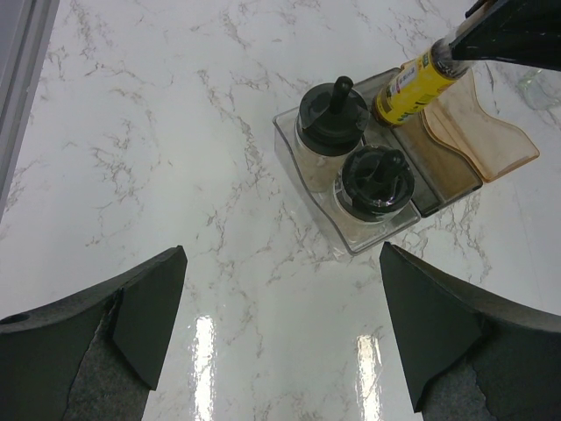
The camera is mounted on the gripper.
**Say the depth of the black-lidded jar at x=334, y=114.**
The range from the camera to the black-lidded jar at x=334, y=114 is 29.0 centimeters.

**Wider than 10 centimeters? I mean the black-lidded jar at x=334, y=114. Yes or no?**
no

